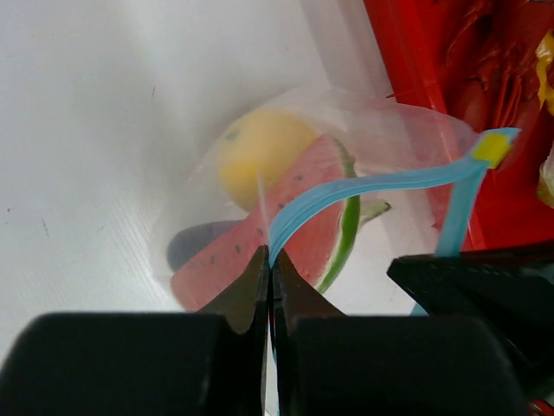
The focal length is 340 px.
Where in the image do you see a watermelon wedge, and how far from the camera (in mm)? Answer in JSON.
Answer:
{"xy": [311, 246], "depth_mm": 187}

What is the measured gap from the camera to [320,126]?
326 mm

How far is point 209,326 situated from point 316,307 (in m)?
0.053

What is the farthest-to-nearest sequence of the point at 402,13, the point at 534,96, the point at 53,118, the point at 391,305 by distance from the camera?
1. the point at 391,305
2. the point at 534,96
3. the point at 53,118
4. the point at 402,13

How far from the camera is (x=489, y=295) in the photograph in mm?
163

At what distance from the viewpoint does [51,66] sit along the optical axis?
0.275 metres

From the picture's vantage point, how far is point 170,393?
0.029 meters

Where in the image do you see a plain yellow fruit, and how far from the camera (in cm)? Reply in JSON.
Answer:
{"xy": [254, 156], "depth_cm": 31.1}

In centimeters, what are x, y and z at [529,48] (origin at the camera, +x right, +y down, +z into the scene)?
(22.3, -14.4, 29.7)

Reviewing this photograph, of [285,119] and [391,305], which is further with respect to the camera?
[391,305]

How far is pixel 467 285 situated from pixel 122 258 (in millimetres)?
282

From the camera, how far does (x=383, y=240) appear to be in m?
0.365

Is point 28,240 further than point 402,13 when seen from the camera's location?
Yes

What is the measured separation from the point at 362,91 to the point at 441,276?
214 millimetres

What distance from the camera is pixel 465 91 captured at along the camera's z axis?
0.320 meters

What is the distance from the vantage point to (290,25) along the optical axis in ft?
1.001

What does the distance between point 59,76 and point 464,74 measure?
0.368m

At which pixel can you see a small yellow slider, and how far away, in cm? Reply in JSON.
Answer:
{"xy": [493, 147], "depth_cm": 15.8}

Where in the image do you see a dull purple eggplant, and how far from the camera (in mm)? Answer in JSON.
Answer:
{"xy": [198, 244], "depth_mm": 324}

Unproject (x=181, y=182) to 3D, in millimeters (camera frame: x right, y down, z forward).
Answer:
(-90, -27, 313)

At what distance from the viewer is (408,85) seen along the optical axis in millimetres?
292

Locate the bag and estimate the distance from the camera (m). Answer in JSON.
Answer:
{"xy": [381, 130], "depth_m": 0.334}
